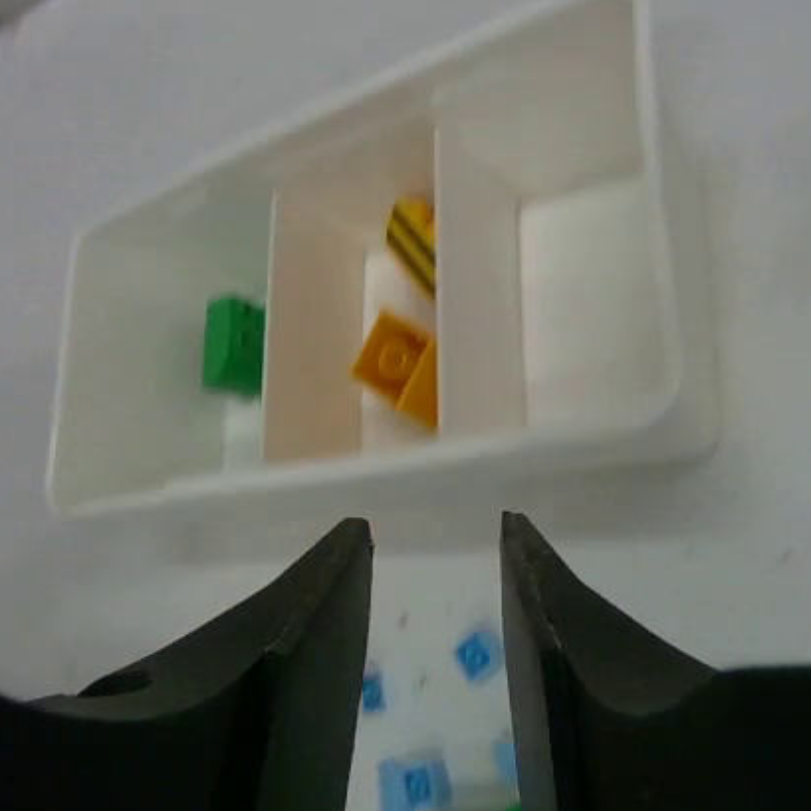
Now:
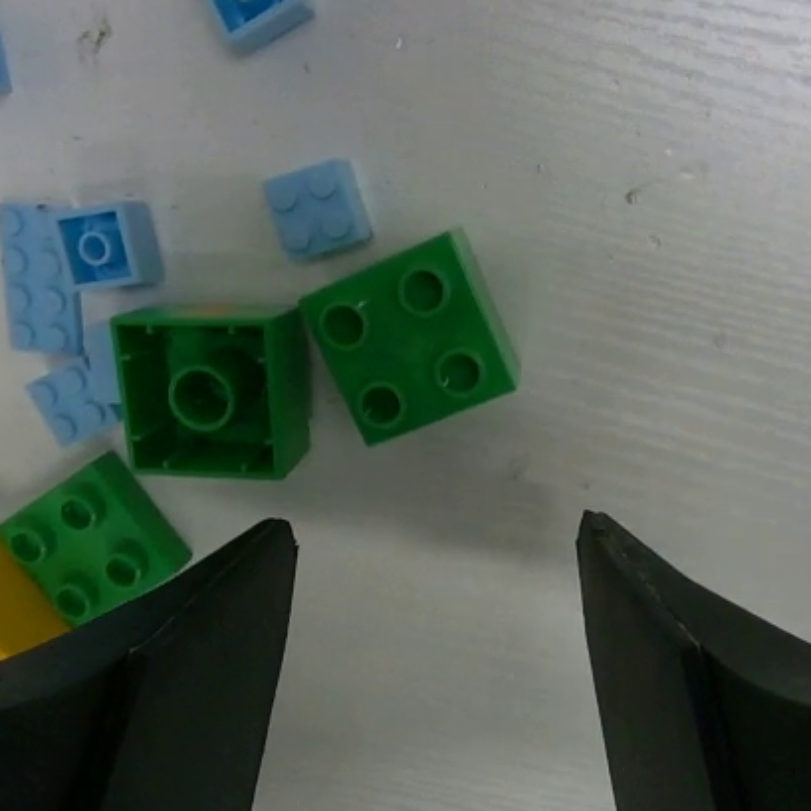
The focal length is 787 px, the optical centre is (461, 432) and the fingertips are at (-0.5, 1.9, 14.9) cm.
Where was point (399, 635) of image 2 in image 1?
out of view
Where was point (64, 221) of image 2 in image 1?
[404, 772]
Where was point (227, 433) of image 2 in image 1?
out of view
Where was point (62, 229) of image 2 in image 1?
[403, 776]
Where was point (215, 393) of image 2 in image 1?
out of view
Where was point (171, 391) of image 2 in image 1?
out of view
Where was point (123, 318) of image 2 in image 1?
out of view
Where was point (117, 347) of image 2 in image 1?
out of view
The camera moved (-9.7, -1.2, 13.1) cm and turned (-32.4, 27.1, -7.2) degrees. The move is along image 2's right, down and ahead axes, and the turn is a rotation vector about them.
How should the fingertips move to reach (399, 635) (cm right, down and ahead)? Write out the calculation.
Same point in image 1: out of view, so can't triangulate
Depth ≈ 18.5 cm
Right of the camera = (x − centre x) × depth ÷ focal length = (399 − 461) × 18.5 ÷ 787 = -1.5 cm
Down from the camera = (y − centre y) × depth ÷ focal length = (635 − 432) × 18.5 ÷ 787 = 4.8 cm
Offset = (right, down, depth) − fingertips = (-1.5, 4.8, 18.5) − (-0.5, 1.9, 14.9) = (-1.0, 2.9, 3.6) cm
Between the fingers? no
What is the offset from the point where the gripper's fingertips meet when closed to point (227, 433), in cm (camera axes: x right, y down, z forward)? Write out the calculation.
Same point in image 1: out of view, so can't triangulate
Depth ≈ 15.7 cm
Right of the camera = (x − centre x) × depth ÷ focal length = (227 − 461) × 15.7 ÷ 787 = -4.7 cm
Down from the camera = (y − centre y) × depth ÷ focal length = (433 − 432) × 15.7 ÷ 787 = 0.0 cm
Offset = (right, down, depth) − fingertips = (-4.7, 0.0, 15.7) − (-0.5, 1.9, 14.9) = (-4.2, -1.9, 0.8) cm
Between the fingers? no
